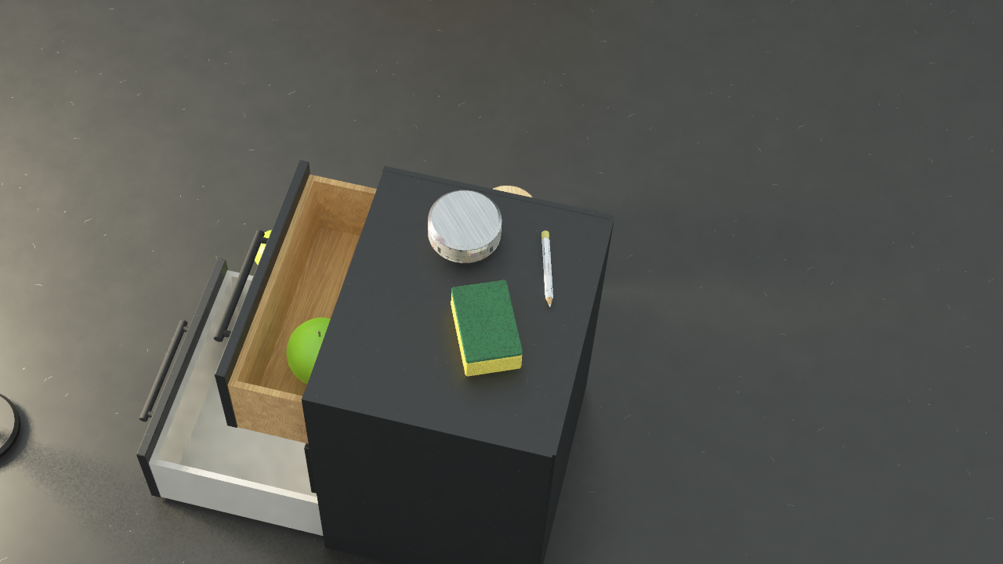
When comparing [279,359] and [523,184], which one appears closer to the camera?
[279,359]

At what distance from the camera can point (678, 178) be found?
234.6cm

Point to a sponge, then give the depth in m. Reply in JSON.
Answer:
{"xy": [486, 328], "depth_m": 1.671}

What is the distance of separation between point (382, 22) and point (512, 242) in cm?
84.2

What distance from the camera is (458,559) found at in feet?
6.316

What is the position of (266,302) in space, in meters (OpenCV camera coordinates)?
(-0.271, 0.024, 1.759)

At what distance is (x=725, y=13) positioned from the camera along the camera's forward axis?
8.319ft

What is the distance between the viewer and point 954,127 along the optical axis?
242.1cm

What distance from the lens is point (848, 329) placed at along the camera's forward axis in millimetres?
2210

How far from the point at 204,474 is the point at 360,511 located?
217 millimetres

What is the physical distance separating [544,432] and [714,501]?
0.493 meters

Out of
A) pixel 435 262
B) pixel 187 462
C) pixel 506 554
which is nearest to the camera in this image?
pixel 435 262

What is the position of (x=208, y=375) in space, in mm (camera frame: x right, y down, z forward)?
(-402, 128, 2089)

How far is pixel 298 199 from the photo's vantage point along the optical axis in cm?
183.1

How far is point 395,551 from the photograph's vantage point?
195.1 centimetres

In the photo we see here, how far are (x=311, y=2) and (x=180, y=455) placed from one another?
0.848 m

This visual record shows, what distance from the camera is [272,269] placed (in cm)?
178.2
